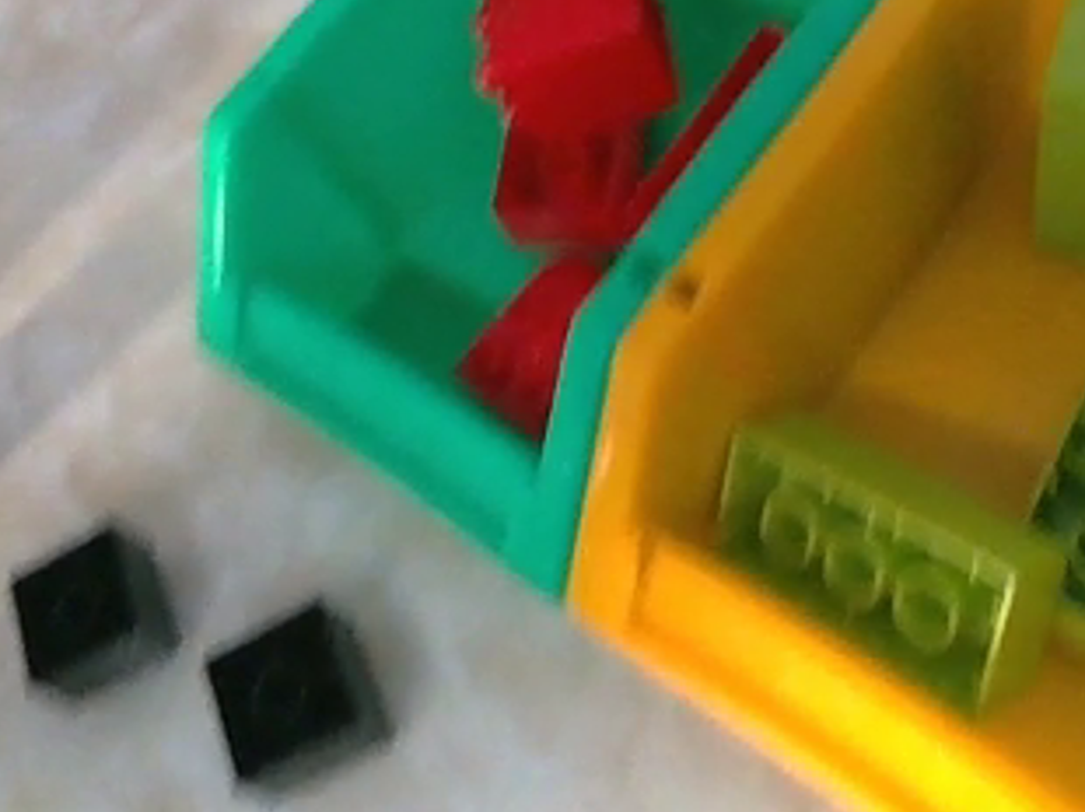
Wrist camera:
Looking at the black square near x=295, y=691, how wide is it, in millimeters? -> My estimate is 34mm.
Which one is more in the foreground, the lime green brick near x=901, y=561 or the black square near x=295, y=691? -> Going with the lime green brick.
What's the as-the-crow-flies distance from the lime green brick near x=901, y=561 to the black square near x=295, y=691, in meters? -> 0.132m or so.
